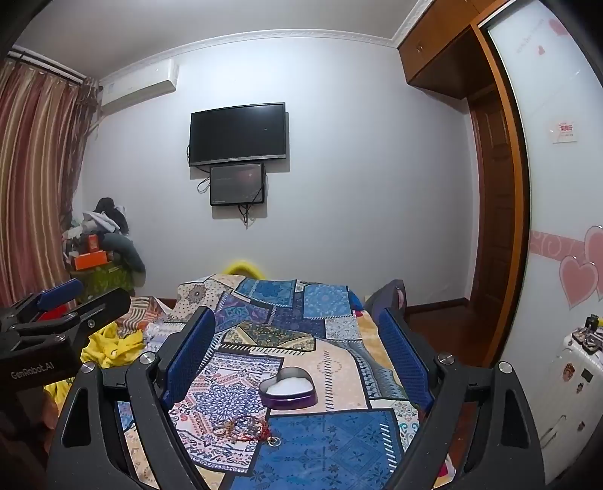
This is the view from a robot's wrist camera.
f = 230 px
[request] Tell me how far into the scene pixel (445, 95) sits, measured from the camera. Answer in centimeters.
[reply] about 148.5 centimeters
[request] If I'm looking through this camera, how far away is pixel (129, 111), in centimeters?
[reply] about 147.4 centimeters
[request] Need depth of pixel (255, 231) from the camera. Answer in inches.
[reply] about 66.5 inches
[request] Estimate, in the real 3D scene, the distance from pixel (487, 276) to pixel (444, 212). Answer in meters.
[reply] about 0.712 meters
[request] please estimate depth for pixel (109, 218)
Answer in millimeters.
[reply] about 1494 millimeters
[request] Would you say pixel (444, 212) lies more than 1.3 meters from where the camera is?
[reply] yep
